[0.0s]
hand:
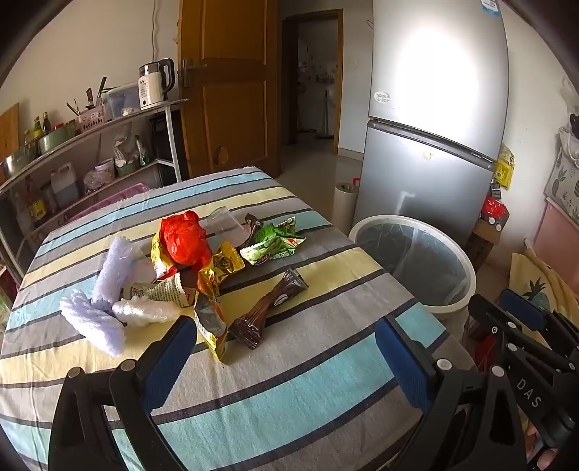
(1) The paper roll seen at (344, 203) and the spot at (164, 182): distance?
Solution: approximately 1122 mm
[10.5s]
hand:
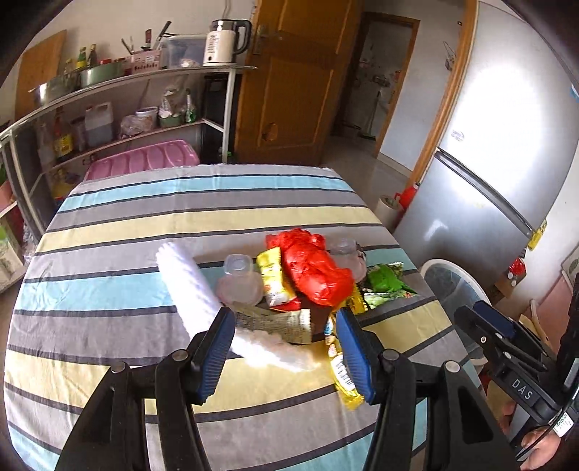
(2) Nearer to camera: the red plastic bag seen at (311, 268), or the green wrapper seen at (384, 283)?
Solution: the red plastic bag
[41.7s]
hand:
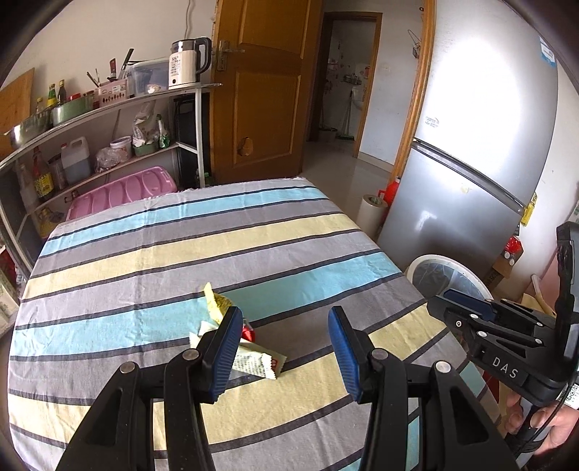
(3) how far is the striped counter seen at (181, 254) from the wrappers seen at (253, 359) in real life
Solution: approximately 176 mm
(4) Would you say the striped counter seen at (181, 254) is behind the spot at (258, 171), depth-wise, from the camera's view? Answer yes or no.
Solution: no
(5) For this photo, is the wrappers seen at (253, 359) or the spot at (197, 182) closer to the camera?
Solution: the wrappers seen at (253, 359)
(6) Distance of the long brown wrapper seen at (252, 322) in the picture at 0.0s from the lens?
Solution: approximately 169 mm
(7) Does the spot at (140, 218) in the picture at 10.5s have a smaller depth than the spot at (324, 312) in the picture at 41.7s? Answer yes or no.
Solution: no
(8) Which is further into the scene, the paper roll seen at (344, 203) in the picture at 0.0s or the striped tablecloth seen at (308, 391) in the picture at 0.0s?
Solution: the paper roll
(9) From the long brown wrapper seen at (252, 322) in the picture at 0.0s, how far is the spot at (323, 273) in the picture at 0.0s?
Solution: approximately 99 mm
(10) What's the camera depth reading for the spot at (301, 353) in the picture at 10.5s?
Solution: approximately 168 mm
